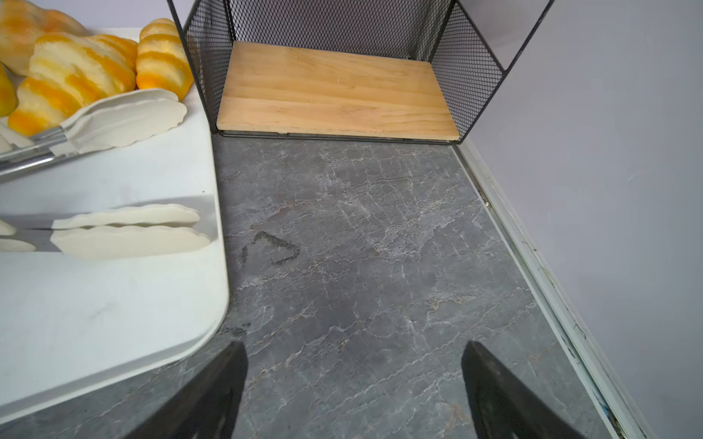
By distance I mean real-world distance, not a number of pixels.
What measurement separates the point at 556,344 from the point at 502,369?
213mm

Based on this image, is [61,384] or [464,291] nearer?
[61,384]

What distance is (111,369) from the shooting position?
0.548 ft

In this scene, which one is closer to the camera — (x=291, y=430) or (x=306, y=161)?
(x=291, y=430)

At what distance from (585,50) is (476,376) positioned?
0.282 meters

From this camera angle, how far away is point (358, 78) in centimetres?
34.0

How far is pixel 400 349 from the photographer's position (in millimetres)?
203

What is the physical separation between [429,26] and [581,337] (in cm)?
43.0

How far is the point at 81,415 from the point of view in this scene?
0.517 ft

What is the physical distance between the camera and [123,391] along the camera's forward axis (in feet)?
0.542

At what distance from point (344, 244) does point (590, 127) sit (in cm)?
24.1

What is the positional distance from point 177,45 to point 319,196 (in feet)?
0.742

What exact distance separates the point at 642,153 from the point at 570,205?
61mm

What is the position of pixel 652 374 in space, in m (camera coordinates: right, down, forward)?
(0.239, 0.115, 0.202)

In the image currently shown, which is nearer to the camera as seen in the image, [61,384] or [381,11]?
[61,384]

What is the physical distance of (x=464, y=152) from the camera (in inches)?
12.74

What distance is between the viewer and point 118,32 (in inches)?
12.19

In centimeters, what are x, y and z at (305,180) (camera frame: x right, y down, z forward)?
(-4.7, -3.9, 26.4)

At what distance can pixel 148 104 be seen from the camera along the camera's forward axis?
0.241 m

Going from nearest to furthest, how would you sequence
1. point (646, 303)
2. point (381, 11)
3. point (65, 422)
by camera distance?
point (65, 422) < point (646, 303) < point (381, 11)

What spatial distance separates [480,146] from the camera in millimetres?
312

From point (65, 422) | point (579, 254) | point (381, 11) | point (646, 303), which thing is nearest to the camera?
point (65, 422)

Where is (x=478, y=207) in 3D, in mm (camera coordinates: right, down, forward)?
(145, -13, 287)
